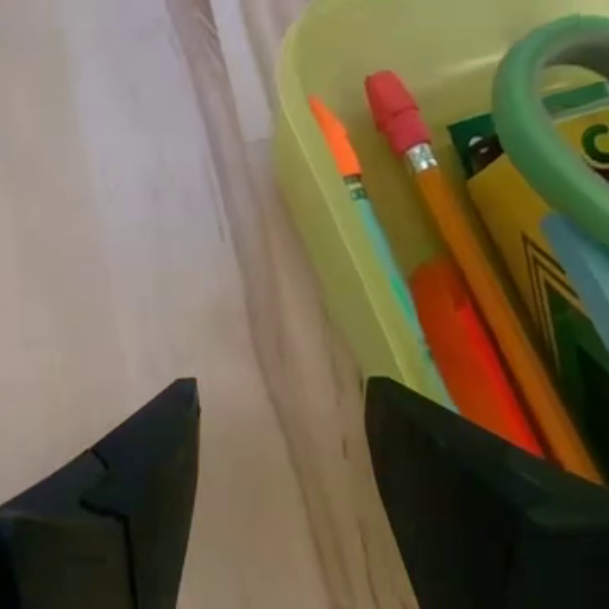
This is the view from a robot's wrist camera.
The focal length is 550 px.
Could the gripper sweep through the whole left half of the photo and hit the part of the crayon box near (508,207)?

no

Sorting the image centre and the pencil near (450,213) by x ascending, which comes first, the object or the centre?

the centre

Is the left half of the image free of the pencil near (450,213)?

yes

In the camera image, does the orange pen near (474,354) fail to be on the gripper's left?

yes

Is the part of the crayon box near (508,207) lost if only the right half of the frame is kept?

no

